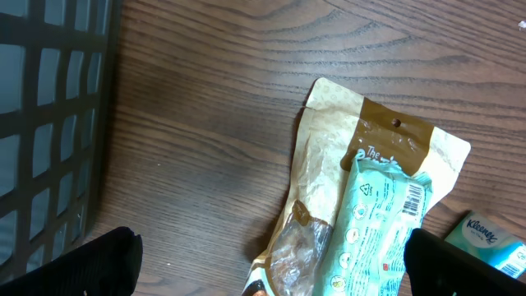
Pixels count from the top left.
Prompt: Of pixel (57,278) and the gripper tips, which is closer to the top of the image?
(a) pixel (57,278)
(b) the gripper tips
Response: (b)

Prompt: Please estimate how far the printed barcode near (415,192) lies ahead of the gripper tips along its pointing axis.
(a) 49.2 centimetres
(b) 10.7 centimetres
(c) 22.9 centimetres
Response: (b)

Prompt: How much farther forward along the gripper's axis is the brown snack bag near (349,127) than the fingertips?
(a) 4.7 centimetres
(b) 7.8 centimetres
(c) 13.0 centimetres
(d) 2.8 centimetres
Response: (c)

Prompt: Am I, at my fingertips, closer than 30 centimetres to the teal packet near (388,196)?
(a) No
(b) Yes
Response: (b)

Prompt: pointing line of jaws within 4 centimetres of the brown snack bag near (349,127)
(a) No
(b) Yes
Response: (a)

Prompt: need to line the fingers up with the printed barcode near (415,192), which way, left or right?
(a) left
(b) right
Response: (b)

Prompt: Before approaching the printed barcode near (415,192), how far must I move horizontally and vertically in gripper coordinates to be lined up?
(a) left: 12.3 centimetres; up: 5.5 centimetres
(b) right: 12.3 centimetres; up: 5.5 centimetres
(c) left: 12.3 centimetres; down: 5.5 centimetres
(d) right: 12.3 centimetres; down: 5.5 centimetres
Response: (d)

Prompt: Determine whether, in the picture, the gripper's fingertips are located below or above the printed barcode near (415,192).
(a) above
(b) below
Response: (b)

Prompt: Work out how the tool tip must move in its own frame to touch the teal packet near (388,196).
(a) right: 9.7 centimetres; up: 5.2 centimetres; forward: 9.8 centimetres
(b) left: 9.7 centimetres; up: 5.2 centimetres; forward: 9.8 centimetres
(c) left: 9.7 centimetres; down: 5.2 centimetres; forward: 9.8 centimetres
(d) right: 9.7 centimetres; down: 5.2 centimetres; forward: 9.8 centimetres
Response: (d)

